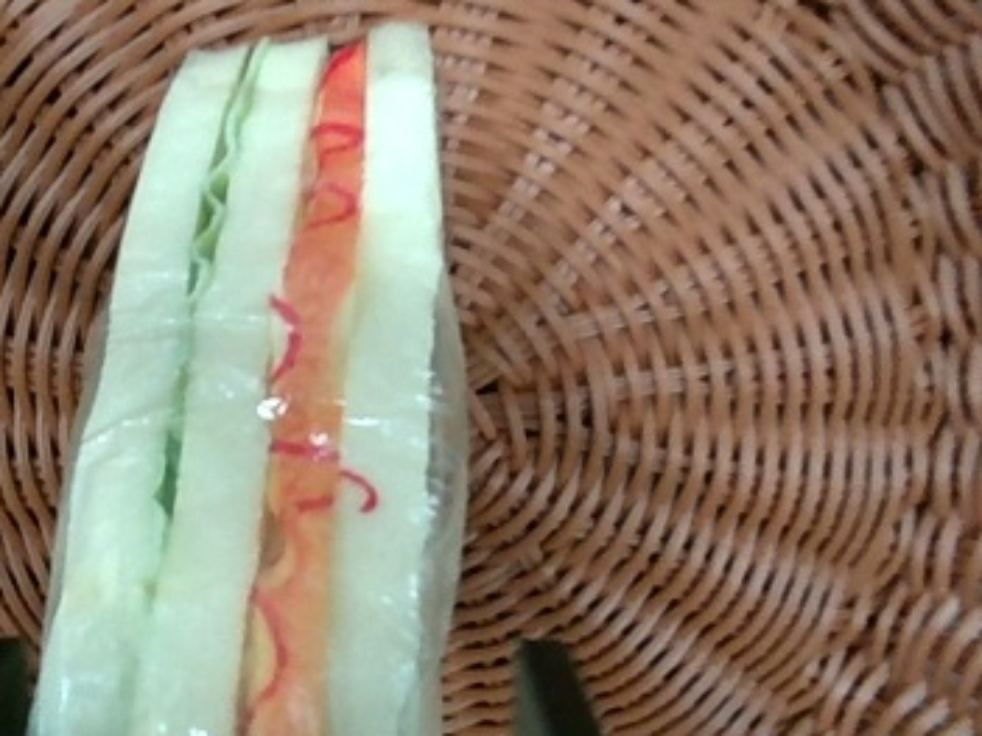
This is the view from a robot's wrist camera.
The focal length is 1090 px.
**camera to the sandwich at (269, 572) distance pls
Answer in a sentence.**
In this image, the depth of the sandwich at (269, 572) is roughly 5.4 in.

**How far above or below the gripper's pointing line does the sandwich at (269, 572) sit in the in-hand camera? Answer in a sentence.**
In the end effector frame, the vertical misalignment between the approach axis and the sandwich at (269, 572) is 1.0 in up.

